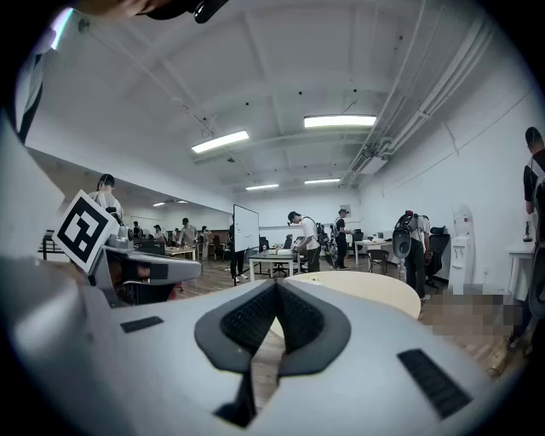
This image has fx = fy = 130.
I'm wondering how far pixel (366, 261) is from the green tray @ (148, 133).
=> no green tray in this image
Could you work out the distance between the table @ (366, 290) and pixel (281, 130)?
=> ~3.35 m
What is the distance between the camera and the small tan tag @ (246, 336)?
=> not visible
